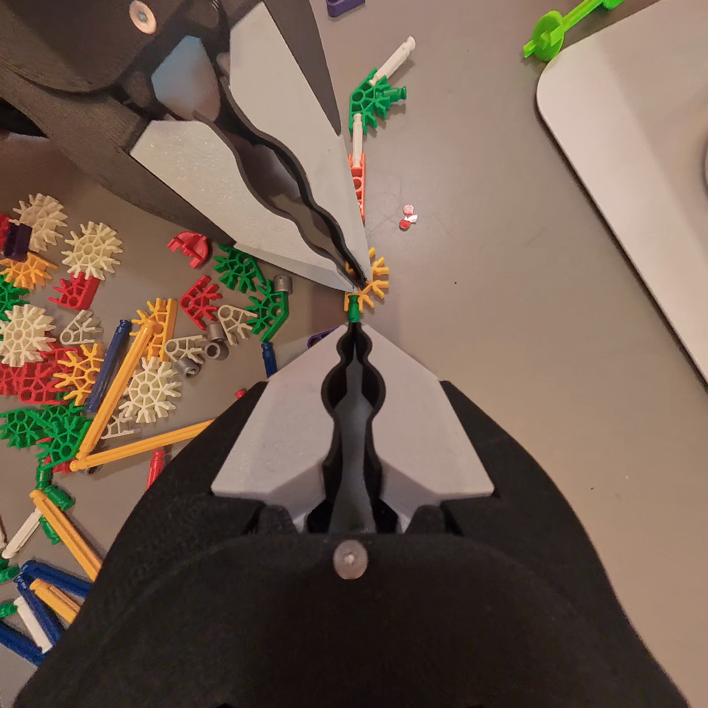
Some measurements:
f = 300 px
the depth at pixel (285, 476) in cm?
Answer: Looking through the camera, pixel (285, 476) is about 6.7cm away.
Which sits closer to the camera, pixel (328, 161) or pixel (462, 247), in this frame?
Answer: In the depth comparison of pixel (328, 161) and pixel (462, 247), the closer one is pixel (328, 161).
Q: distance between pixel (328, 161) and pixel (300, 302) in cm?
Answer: Going straight from pixel (328, 161) to pixel (300, 302) covers 7.4cm.
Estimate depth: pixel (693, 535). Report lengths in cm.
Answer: From the viewpoint of this photo, pixel (693, 535) is 13.3cm away.
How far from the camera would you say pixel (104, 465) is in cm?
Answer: Pixel (104, 465) sits 17.4cm from the camera.
